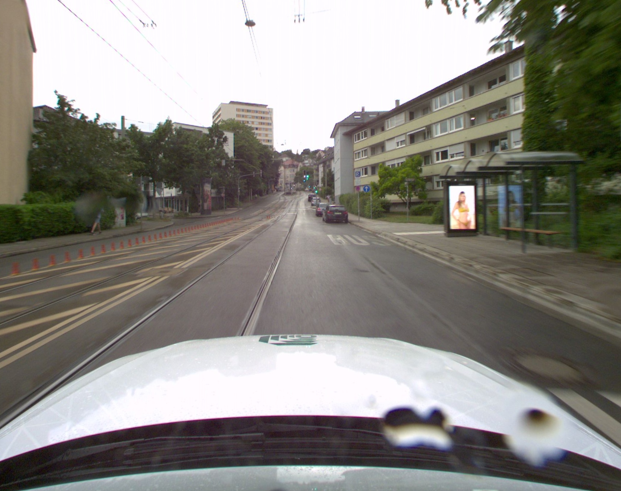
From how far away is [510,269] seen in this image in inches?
300

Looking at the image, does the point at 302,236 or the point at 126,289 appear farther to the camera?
the point at 302,236

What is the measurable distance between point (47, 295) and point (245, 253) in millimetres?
5215

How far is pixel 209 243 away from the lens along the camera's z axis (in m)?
13.4

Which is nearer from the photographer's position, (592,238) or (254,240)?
(592,238)

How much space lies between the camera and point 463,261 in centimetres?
885

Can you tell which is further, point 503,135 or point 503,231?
point 503,135

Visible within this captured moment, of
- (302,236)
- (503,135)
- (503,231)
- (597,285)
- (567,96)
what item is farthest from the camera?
(503,135)

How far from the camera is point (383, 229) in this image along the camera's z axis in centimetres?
1891

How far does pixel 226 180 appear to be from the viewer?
177 feet

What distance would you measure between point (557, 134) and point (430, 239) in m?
7.03

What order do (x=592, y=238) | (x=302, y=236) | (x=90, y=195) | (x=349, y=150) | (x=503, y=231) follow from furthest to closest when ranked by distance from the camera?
(x=349, y=150) > (x=90, y=195) > (x=302, y=236) > (x=503, y=231) > (x=592, y=238)

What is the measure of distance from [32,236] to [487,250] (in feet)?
59.1

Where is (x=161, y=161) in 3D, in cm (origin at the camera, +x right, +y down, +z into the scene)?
(-1636, -907, 3661)

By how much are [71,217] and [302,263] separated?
14950 mm

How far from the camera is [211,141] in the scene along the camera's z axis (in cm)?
5431

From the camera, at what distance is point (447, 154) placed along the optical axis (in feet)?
126

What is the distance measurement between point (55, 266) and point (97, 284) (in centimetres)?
341

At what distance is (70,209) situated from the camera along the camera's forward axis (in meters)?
17.3

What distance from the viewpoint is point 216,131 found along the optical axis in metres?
55.1

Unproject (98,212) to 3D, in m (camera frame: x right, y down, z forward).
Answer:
(-11.20, -1.69, 17.64)

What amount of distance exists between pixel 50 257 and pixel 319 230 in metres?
12.0

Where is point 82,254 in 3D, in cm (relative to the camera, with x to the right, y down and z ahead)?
(-687, 28, 1018)
